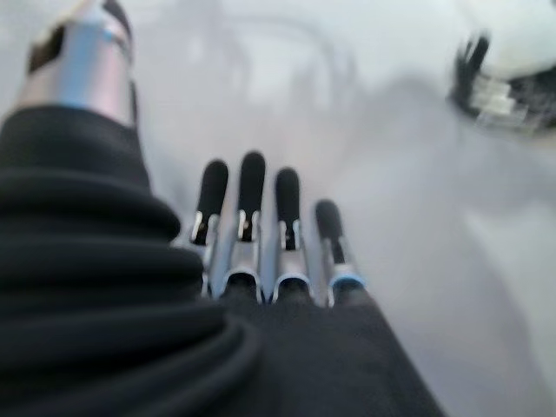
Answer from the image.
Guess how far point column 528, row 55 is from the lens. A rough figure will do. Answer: About 6 inches.
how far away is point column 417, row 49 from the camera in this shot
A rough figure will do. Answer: About 6 inches.
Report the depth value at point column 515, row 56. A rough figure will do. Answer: About 6 inches.
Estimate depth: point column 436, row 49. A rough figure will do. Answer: About 6 inches.
